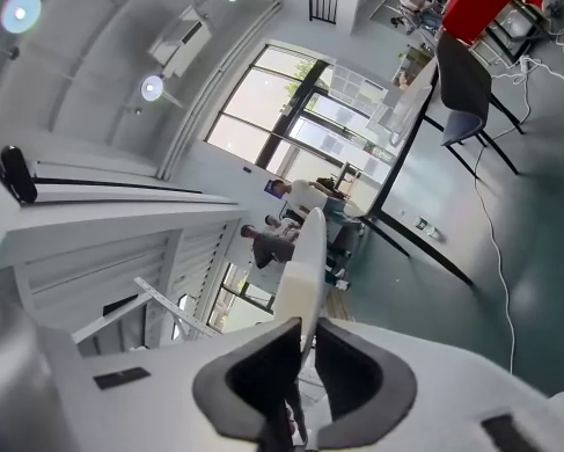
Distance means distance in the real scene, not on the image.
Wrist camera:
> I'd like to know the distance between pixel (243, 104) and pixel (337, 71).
2.76 m
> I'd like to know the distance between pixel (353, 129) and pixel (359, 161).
0.87 m
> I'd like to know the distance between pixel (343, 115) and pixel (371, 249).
3.69 m
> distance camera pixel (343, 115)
3.95 m
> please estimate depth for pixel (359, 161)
4.03 m
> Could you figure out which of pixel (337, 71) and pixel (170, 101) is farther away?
Pixel (170, 101)
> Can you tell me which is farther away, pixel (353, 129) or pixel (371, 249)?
Pixel (353, 129)
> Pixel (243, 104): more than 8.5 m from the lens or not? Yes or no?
No
